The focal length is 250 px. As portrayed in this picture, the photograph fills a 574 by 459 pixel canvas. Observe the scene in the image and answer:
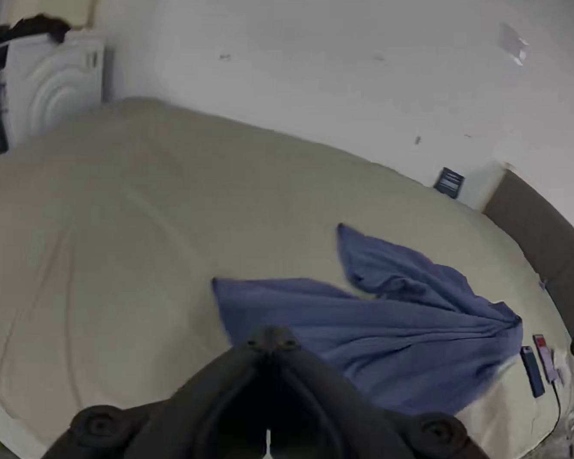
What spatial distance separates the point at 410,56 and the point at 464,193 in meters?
0.824

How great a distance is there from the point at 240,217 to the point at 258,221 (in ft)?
0.117

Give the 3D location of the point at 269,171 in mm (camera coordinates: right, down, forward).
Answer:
(-46, -156, 640)

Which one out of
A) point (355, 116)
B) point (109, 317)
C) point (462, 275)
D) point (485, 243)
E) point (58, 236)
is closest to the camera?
point (109, 317)

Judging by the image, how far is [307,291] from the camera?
354mm

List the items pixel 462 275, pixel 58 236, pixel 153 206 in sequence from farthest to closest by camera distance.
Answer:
1. pixel 462 275
2. pixel 153 206
3. pixel 58 236

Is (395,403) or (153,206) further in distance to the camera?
(153,206)

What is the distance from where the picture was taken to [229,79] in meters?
0.940

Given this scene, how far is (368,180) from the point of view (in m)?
0.825

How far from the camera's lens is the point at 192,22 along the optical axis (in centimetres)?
77.4

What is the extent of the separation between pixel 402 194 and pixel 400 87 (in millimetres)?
524

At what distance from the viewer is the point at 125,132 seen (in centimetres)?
58.7

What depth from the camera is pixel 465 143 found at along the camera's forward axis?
1019 mm

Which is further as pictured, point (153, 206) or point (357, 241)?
point (357, 241)

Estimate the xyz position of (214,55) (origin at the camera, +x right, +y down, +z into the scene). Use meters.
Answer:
(-0.311, -0.771, 0.875)

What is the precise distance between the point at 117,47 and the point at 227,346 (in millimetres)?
1430

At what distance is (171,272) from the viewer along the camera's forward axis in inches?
12.12

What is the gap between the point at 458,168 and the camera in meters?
1.104

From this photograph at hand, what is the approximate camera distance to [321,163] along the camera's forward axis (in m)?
0.813

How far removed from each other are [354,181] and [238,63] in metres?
0.723

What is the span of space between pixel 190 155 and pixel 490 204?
149.8cm

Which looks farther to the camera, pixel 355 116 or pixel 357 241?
pixel 355 116

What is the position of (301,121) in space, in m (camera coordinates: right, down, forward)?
(0.067, -0.492, 1.046)
